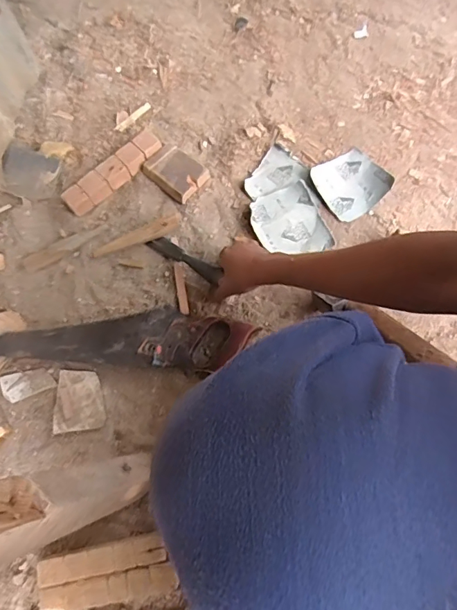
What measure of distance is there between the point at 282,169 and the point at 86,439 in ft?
1.742

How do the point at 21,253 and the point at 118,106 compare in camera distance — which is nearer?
the point at 21,253

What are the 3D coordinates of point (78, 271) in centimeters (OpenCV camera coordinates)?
(-24.2, -5.4, 72.5)

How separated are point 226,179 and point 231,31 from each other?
0.353 m

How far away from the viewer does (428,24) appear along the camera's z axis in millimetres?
876

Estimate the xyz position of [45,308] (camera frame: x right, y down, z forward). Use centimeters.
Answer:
(-28.3, 0.6, 69.3)

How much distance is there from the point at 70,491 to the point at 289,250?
479 mm

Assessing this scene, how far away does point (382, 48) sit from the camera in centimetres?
85.9

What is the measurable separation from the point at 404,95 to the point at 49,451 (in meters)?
0.842

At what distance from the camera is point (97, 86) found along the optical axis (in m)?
0.835

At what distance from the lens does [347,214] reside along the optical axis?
2.415 feet

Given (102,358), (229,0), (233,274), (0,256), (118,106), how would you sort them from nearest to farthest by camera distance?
(233,274)
(102,358)
(0,256)
(118,106)
(229,0)

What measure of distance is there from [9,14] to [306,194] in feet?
1.867

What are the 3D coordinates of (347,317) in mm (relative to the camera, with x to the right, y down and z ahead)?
(63, 6, 237)

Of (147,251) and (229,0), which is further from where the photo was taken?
(229,0)

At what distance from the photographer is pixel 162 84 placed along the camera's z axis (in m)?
0.844

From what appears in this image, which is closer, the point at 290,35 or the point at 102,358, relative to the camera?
the point at 102,358

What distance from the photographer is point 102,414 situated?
2.108 feet

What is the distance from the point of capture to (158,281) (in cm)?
70.9

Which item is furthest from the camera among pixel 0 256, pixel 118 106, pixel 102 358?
pixel 118 106

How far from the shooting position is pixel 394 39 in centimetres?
86.9

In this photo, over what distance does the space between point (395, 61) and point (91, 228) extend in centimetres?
64.7

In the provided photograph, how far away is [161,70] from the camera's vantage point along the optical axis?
85.1 centimetres
